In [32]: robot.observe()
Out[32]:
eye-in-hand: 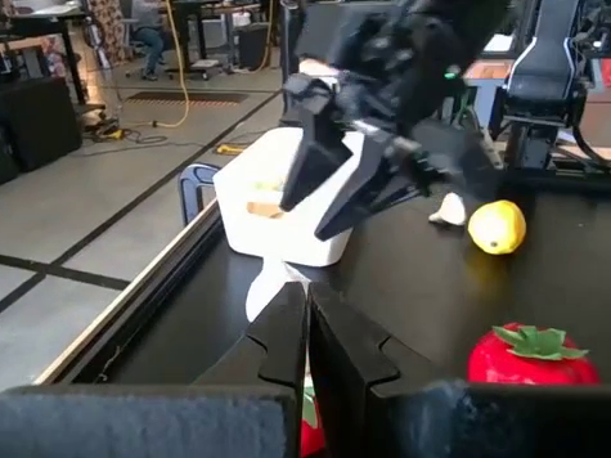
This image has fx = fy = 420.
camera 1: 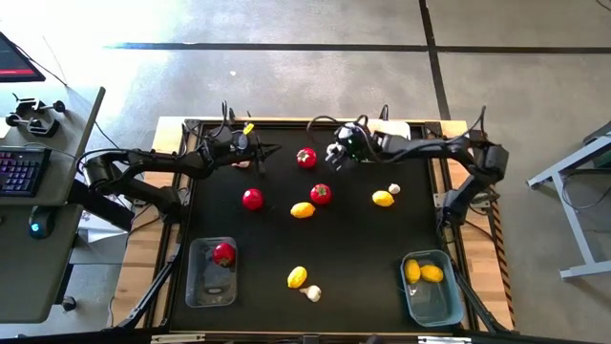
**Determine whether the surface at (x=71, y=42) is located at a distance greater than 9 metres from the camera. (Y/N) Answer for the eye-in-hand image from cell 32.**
N.

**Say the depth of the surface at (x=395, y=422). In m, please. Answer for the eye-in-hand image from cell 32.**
0.05

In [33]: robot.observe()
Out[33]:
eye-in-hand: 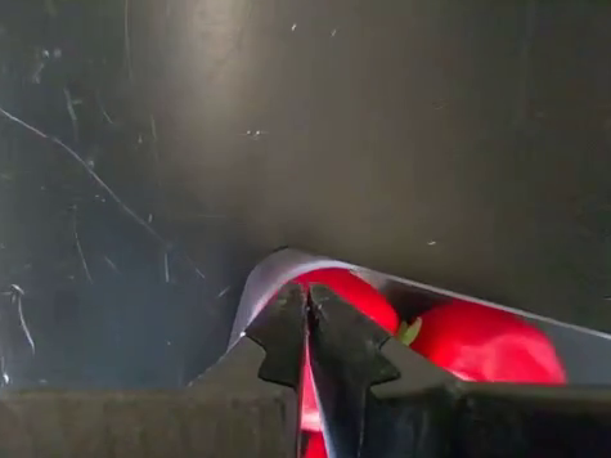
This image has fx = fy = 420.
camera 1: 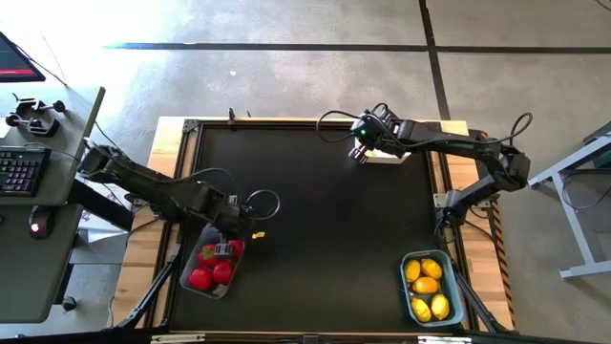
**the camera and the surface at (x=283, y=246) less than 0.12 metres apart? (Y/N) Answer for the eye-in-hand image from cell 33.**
N.

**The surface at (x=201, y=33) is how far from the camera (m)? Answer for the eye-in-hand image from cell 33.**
0.19

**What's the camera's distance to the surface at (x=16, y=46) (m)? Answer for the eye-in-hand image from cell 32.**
3.09

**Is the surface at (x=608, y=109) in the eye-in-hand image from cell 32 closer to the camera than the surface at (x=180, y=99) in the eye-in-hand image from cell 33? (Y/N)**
N.

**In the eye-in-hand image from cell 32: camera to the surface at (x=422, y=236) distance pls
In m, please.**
0.48

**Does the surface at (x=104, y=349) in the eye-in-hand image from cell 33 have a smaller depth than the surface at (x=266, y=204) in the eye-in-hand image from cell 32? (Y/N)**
Y.

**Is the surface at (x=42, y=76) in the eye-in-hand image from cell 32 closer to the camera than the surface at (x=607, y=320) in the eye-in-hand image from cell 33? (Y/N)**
N.

